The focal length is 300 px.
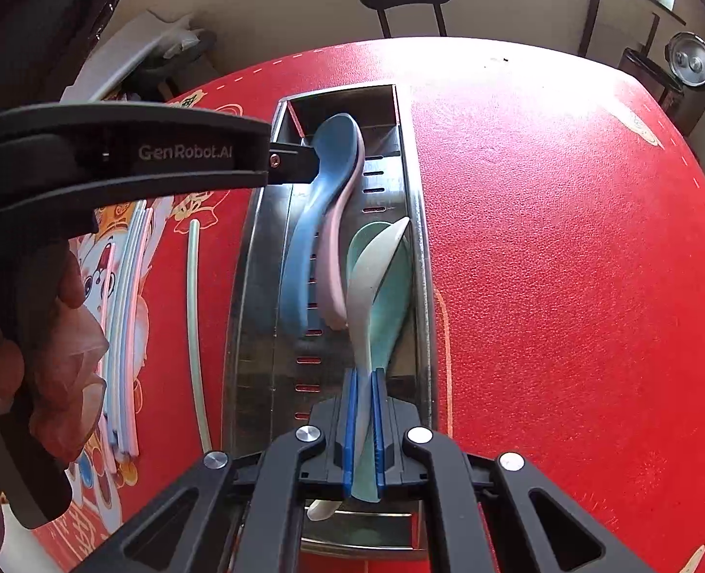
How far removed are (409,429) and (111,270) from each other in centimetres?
31.6

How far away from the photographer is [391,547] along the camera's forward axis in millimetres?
89

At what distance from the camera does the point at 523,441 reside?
0.419 ft

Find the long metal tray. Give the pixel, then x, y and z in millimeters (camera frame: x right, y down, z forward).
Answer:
(415, 247), at (29, -18, 134)

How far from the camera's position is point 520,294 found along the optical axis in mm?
157

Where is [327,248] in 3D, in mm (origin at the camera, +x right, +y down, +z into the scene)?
(-14, -20, 160)

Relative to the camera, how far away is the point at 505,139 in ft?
0.657

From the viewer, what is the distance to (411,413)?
92mm

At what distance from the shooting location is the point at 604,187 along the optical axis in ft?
0.556

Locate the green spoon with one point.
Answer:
[389, 292]

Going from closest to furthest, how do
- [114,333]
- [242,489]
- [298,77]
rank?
[242,489] < [114,333] < [298,77]

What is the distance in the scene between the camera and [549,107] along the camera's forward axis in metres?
0.208

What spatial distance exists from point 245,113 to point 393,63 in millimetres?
172

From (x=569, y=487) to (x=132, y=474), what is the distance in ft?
1.026

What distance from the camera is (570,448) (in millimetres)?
118

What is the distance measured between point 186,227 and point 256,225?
11.4 cm

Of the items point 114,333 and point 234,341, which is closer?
point 234,341

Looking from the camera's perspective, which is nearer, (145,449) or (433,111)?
(145,449)

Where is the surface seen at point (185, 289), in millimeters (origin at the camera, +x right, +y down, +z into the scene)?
(-128, 1, 204)
